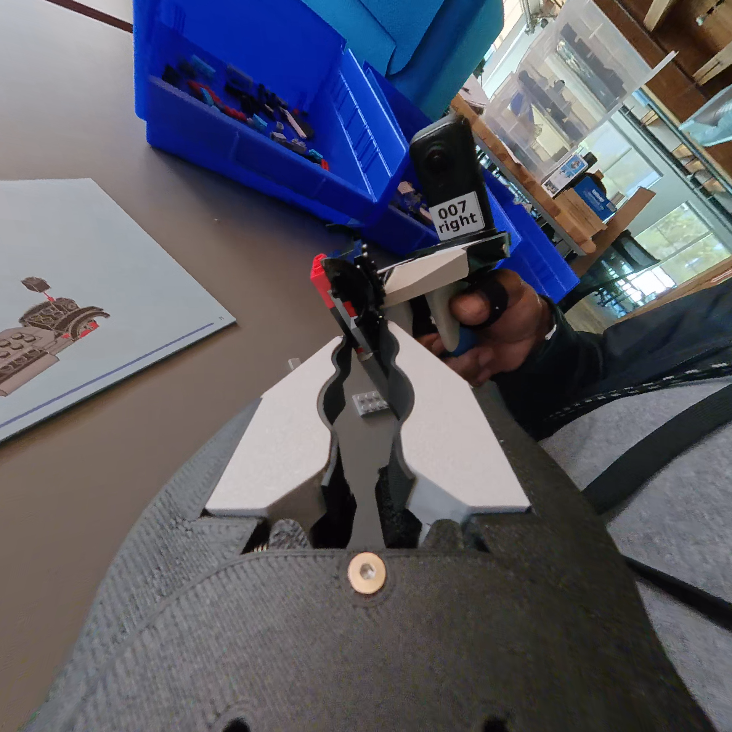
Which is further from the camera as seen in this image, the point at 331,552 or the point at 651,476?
the point at 651,476

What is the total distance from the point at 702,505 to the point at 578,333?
8.31 inches

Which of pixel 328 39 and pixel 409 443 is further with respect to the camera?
pixel 328 39

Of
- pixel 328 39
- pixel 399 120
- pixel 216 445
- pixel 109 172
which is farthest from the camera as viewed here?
pixel 399 120

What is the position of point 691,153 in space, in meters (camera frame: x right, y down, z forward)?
(5.224, -3.410, 4.936)

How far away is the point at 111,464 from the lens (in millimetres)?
131

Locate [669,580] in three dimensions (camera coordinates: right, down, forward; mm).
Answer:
(127, 90, 129)

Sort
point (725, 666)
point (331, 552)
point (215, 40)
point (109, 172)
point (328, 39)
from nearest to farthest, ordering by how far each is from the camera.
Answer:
point (331, 552), point (725, 666), point (109, 172), point (215, 40), point (328, 39)

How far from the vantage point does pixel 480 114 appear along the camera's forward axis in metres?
1.462

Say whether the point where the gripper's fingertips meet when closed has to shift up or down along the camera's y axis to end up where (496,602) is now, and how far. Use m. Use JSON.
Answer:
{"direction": "down", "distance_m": 0.052}

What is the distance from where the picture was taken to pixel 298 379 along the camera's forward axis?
0.333 feet

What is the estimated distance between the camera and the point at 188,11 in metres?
0.355

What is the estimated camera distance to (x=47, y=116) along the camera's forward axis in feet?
0.664

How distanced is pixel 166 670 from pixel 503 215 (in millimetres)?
527

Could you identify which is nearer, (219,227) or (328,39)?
(219,227)

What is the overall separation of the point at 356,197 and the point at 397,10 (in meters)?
0.355

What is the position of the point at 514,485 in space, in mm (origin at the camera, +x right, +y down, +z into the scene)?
(33, 27, 68)

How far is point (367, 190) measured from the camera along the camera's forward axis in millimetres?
329

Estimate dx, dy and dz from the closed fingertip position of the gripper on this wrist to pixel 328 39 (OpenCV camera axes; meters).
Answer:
(-0.050, -0.419, 0.257)

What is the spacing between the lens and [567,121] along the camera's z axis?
127.7 centimetres

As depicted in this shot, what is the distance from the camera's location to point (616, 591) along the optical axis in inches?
2.03

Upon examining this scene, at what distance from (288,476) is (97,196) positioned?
23.4 centimetres

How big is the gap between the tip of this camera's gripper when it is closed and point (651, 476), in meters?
0.175

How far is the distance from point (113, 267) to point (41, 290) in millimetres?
36

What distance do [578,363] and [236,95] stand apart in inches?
19.05

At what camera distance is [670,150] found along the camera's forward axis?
4992 mm

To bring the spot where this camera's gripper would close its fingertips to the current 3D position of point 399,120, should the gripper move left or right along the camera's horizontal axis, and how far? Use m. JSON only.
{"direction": "right", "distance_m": 0.055}
